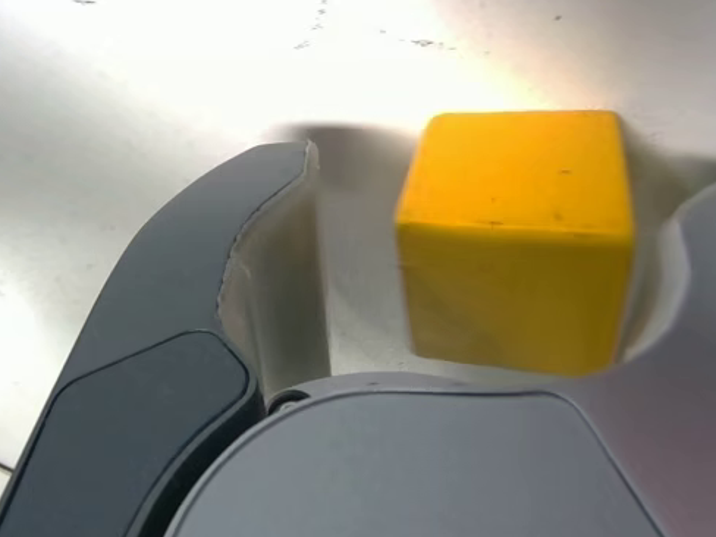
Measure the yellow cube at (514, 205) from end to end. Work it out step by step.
Actual span ~ 5.3 cm
Edge pixels: (514, 113), (514, 367)
Span in the image = 367 - 113 = 254 px
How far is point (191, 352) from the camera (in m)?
0.073
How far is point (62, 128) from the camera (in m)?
0.178
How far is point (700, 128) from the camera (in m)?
0.117
